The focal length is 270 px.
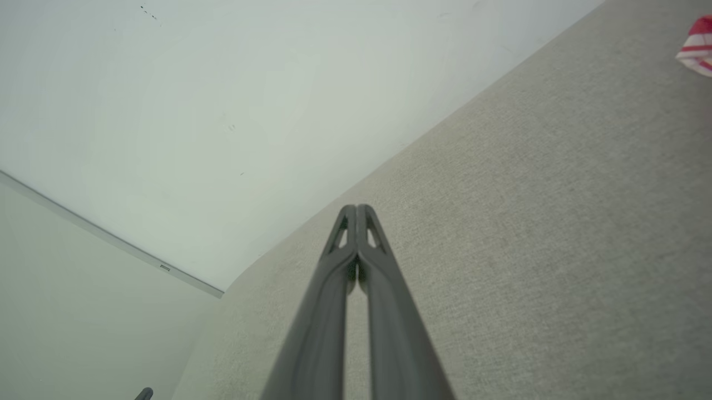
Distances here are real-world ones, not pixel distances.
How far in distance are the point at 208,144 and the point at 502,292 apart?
0.734 m

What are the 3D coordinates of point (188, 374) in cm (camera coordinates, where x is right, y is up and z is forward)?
(-33.8, -36.6, 53.7)

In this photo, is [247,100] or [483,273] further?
[247,100]

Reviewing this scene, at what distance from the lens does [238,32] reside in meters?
0.539

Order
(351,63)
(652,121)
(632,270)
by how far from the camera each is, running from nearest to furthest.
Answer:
(632,270), (652,121), (351,63)

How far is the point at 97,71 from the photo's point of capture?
2.004 ft

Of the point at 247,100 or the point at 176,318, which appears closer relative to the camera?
the point at 247,100

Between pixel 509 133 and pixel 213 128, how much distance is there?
2.140 ft

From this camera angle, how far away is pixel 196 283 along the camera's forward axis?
111.1 centimetres

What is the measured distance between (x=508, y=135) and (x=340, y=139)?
41.9 centimetres

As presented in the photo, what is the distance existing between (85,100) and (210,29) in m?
0.422

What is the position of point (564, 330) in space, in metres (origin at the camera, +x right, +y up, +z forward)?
(0.125, -0.080, 0.154)

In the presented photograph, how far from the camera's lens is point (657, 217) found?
0.152 meters

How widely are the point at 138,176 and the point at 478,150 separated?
931 mm

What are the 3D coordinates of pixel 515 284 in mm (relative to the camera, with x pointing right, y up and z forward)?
(114, -63, 188)

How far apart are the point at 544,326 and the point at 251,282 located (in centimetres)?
58.1

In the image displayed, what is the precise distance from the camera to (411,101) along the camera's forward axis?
0.579 meters

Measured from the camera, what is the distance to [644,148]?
0.178 m

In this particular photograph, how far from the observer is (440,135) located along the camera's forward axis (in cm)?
40.9

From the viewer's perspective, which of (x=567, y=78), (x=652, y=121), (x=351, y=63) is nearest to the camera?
(x=652, y=121)

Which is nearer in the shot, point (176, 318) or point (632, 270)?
point (632, 270)

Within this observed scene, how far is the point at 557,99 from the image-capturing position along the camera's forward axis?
269 mm

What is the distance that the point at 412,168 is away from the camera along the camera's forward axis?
0.398 m
